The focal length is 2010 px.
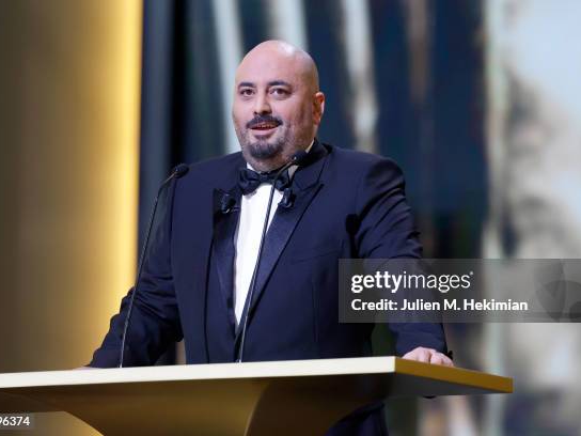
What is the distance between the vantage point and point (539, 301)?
21.9 ft

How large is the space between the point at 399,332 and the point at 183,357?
3.57 metres

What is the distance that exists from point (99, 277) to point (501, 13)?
182cm

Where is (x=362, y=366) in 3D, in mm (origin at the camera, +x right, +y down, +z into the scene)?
(101, 208, 2819)

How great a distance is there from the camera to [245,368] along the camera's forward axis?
116 inches

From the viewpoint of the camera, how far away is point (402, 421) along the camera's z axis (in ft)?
22.6

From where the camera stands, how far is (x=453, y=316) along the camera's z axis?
270 inches

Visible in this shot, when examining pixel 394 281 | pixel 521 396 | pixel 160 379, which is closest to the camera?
pixel 160 379

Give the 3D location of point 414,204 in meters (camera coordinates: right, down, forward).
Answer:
(0.44, -0.05, 7.08)

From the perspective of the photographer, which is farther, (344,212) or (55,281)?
(55,281)

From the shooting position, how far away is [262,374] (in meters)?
2.91

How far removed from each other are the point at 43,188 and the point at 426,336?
3082mm

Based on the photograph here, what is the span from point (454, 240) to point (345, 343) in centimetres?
247

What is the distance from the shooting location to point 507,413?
671cm

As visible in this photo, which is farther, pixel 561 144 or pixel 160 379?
pixel 561 144

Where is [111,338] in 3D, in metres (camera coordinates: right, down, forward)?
(-0.41, 0.27, 4.56)

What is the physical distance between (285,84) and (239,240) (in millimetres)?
551

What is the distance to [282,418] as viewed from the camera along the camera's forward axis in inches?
132

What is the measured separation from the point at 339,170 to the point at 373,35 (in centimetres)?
253

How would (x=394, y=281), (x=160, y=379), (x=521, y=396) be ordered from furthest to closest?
(x=521, y=396)
(x=394, y=281)
(x=160, y=379)

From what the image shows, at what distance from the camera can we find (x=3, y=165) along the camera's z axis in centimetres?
635

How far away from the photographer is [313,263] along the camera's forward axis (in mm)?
4578

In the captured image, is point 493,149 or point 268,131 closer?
point 268,131
